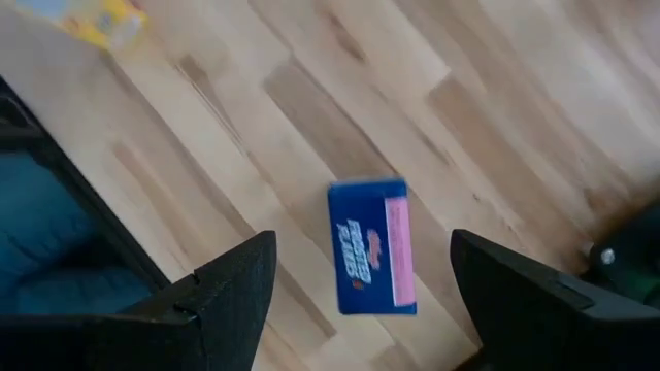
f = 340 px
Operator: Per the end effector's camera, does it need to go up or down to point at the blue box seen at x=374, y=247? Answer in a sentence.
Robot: For the jaws to point directly at the blue box seen at x=374, y=247, the camera frame direction is down.
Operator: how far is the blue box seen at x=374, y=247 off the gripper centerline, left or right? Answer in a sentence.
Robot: For the fingers to line up with the blue box seen at x=374, y=247, the hand should shift 0.8 cm right.
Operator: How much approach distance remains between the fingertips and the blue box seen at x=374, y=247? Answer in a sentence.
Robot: Depth-wise, along the approach, the blue box seen at x=374, y=247 lies in front of the fingers by 5.2 cm.
